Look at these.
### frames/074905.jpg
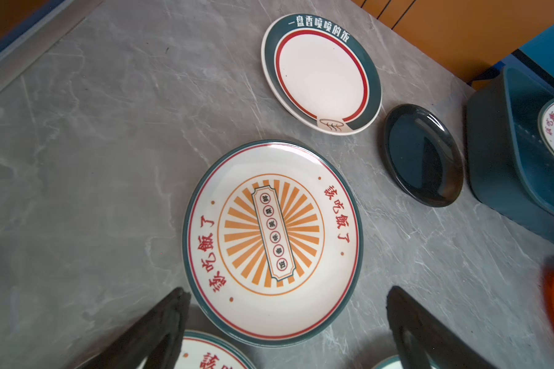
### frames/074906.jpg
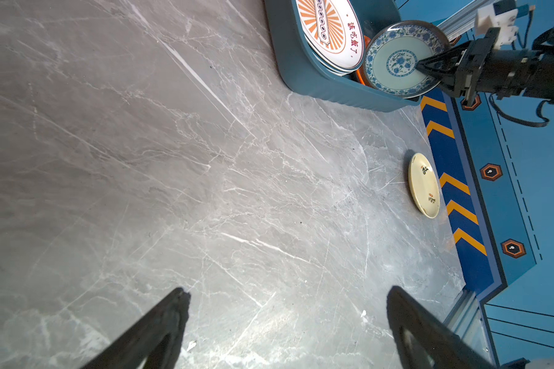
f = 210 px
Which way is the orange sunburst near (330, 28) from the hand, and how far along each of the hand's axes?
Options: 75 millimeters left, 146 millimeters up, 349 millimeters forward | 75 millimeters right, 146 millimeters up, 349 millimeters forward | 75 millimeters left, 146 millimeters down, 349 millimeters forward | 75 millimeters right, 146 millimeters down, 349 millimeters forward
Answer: 75 millimeters right, 146 millimeters up, 349 millimeters forward
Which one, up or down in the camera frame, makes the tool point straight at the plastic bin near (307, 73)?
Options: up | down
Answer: up
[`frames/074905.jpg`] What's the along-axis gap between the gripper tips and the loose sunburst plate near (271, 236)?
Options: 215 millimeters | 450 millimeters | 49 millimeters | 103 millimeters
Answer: 103 millimeters
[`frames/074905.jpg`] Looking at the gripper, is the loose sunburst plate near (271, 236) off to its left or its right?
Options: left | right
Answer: left
